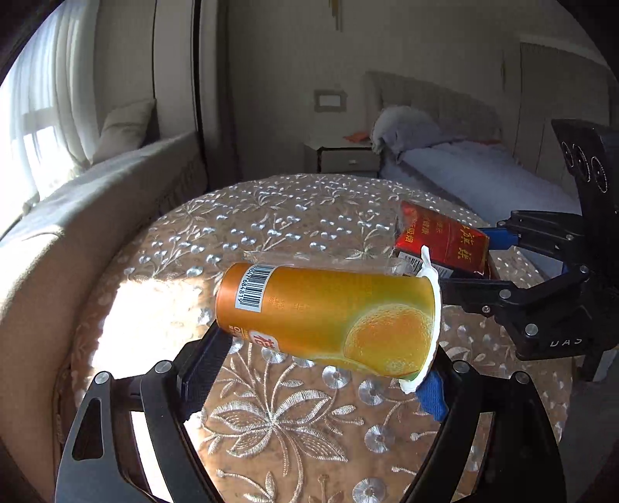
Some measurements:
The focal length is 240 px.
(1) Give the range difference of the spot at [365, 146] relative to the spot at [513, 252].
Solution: 119.7 cm behind.
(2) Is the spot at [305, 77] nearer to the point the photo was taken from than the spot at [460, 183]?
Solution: no
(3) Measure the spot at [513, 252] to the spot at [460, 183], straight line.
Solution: They're about 81.1 cm apart.
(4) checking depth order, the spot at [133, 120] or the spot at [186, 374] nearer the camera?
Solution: The spot at [186, 374] is nearer.
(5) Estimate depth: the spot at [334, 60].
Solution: 135.8 cm or so.
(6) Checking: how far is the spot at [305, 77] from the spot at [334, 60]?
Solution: About 27.4 cm apart.
